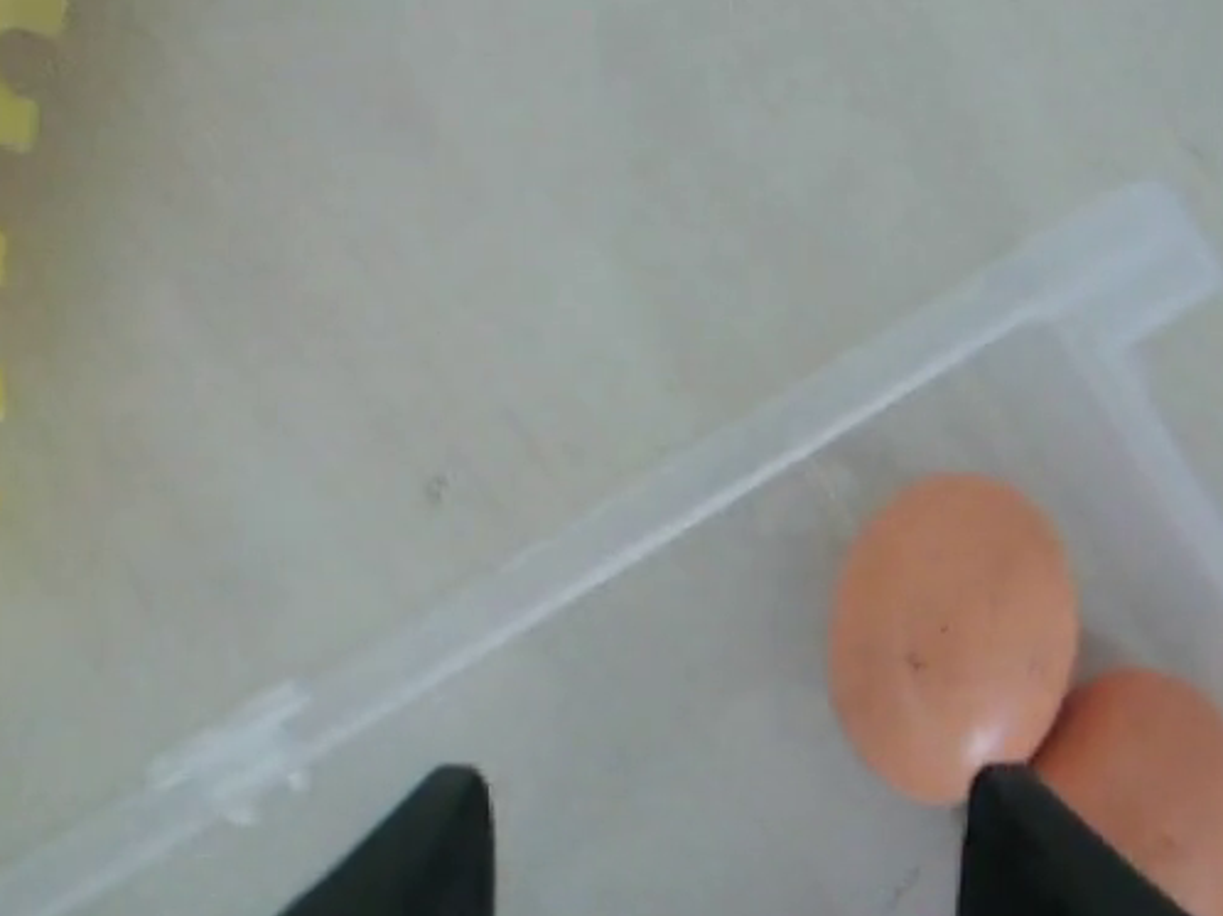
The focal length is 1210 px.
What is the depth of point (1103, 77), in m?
0.243
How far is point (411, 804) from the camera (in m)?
0.107
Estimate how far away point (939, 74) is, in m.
0.242
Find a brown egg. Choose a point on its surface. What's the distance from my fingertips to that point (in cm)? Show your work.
Where the fingertips would meet: pixel (740, 854), depth ≈ 12.0 cm
Brown egg: pixel (954, 610), depth ≈ 19.5 cm
Forward = object depth − fingertip depth = 19.5 − 12.0 = 7.5 cm
Right of the fingertips ≈ 3.4 cm
Down from the fingertips ≈ -1.9 cm
Total distance = √(forward² + right² + down²) = √(7.5² + 3.4² + (-1.9)²) = 8.5 cm
